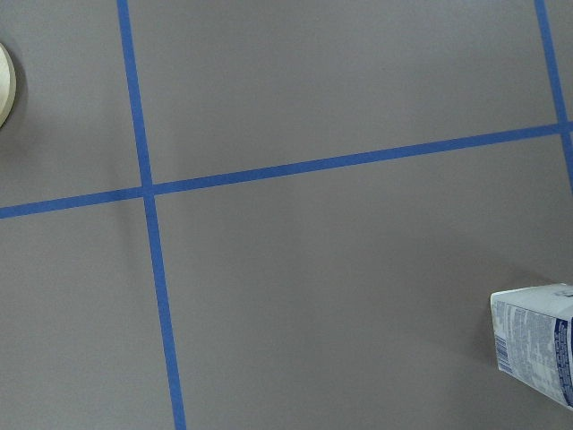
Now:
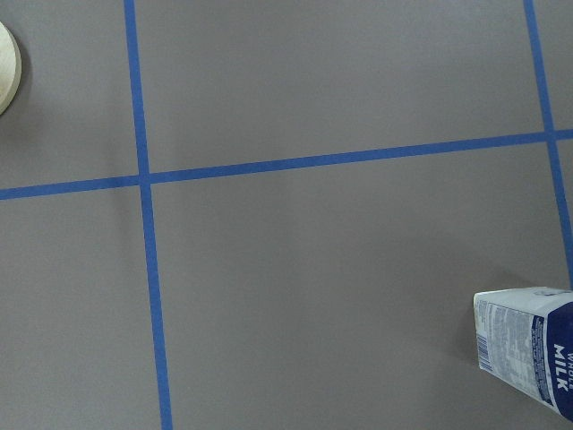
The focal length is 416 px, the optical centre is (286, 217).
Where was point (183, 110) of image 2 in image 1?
[183, 118]
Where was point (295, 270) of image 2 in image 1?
[306, 277]
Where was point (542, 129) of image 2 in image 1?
[555, 121]
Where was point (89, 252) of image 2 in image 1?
[94, 267]
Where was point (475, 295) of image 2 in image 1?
[492, 295]
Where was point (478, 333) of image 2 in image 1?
[496, 334]
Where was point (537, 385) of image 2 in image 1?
[562, 390]
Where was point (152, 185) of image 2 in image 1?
[156, 197]
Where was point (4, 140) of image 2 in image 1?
[2, 156]
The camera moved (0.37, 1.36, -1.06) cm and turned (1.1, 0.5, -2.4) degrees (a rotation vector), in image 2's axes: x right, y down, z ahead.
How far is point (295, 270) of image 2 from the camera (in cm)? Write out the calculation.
In image 1: (306, 277)
Lens distortion: small
With the camera's turn undone = (306, 277) rotated by (-1.1, -0.5, 2.4) degrees = (300, 286)
Parallax in y = 286 - 270 = 16 px
Pixels from centre = 286 - 217 = 69 px
Depth = (focal length * move down - pixels from centre * move ahead) / parallax = (416 * 1.36 - 69 * (-1.06)) / 16 = (565.76 - (-73.14)) / 16 = 638.9 / 16 = 39.9 cm
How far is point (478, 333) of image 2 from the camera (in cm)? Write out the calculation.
In image 1: (496, 334)
Lens distortion: small
With the camera's turn undone = (496, 334) rotated by (-1.1, -0.5, 2.4) degrees = (487, 351)
Parallax in y = 351 - 333 = 18 px
Pixels from centre = 351 - 217 = 134 px
Depth = (focal length * move down - pixels from centre * move ahead) / parallax = (416 * 1.36 - 134 * (-1.06)) / 18 = (565.76 - (-142.04)) / 18 = 707.8 / 18 = 39.3 cm
